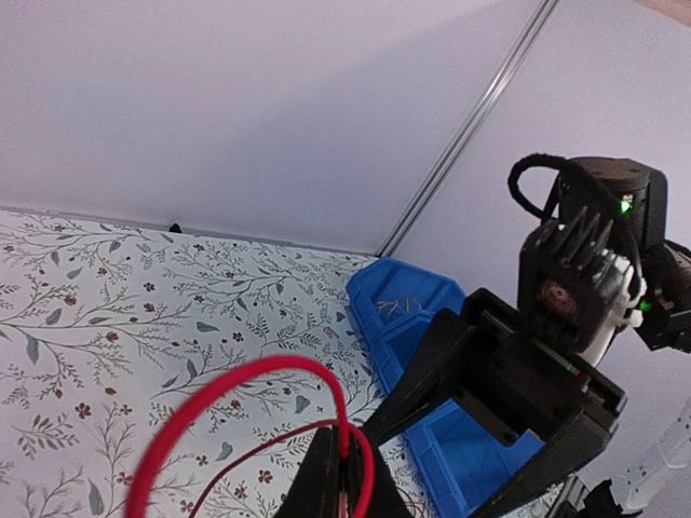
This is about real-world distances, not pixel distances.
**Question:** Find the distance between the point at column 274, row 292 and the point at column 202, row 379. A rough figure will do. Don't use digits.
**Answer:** Twenty-three centimetres.

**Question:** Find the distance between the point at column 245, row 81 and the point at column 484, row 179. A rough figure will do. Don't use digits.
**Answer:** Fifty-eight centimetres.

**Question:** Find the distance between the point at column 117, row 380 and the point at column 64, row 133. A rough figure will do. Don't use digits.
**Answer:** Thirty-six centimetres.

